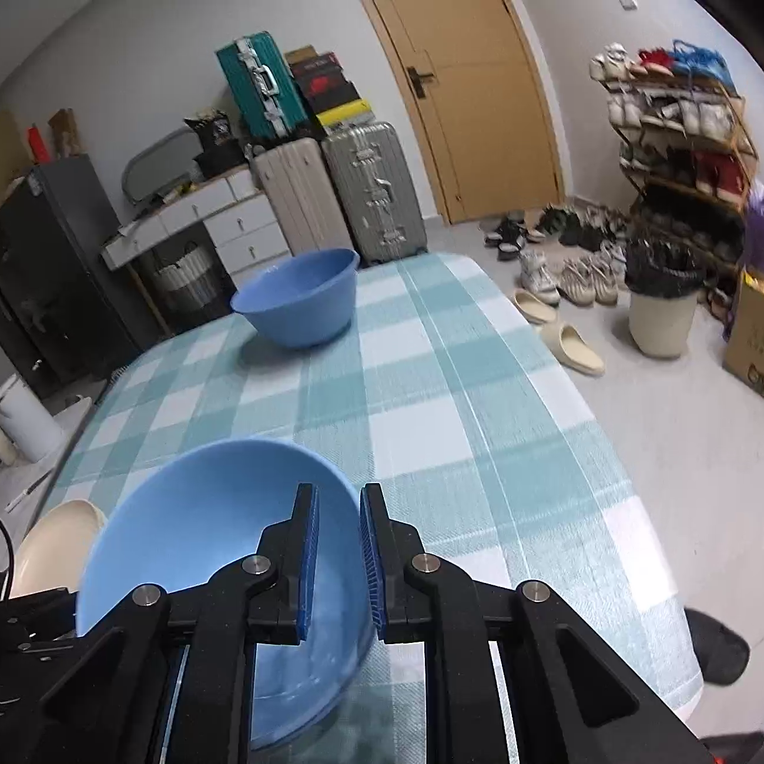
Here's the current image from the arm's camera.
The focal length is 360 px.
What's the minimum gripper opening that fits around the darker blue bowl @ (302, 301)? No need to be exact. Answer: My estimate is 13 centimeters.
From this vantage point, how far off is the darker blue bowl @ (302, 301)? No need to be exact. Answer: It's about 36 centimeters away.
